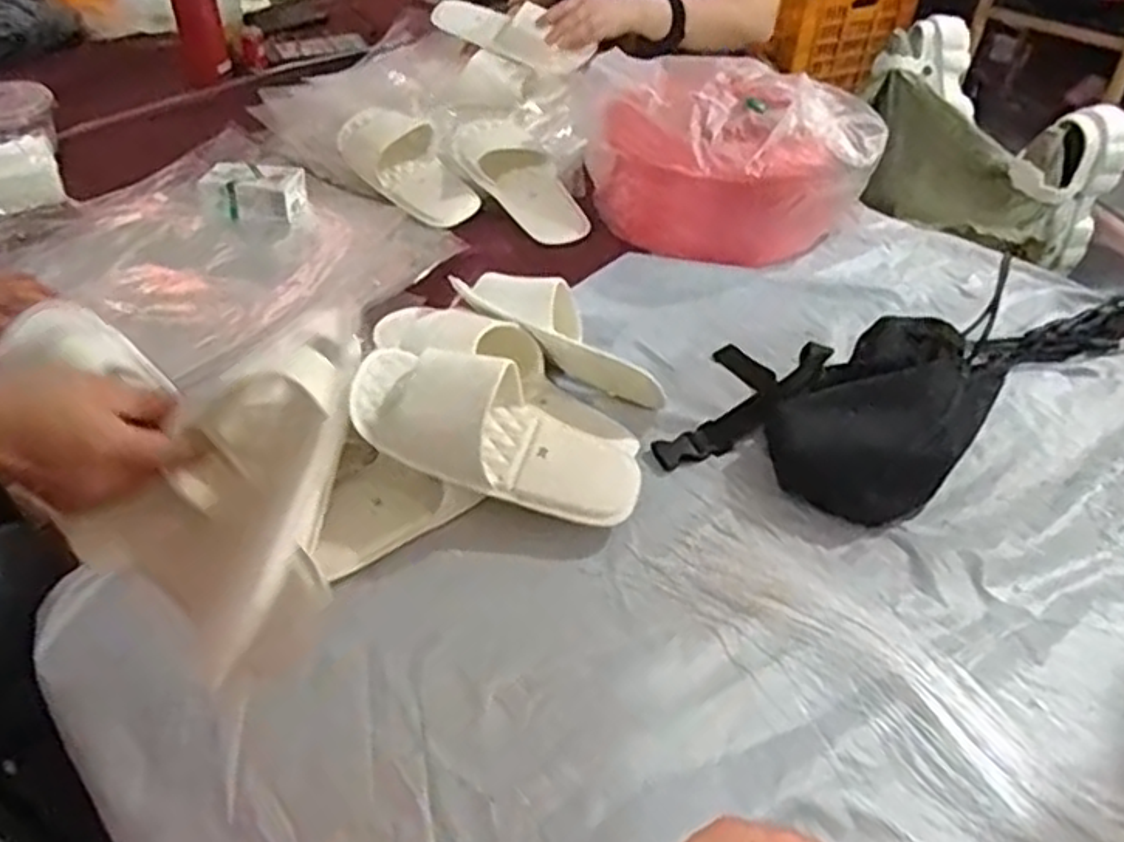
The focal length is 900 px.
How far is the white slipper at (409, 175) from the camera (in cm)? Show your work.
Opposite edges: (367, 108), (447, 228)
Actual size across the view ≈ 17.9 cm
Size in pixels = sqrt((447 - 367)^2 + (228 - 108)^2) = 144 px
Distance from the camera = focal length * actual size / size in pixels = 900 * 17.9 / 144 = 111.9 cm
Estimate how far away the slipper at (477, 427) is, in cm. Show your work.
Opposite edges: (353, 379), (641, 485)
Actual size across the view ≈ 23.9 cm
Size in pixels = sqrt((641 - 353)^2 + (485 - 379)^2) = 307 px
Distance from the camera = focal length * actual size / size in pixels = 900 * 23.9 / 307 = 70.1 cm
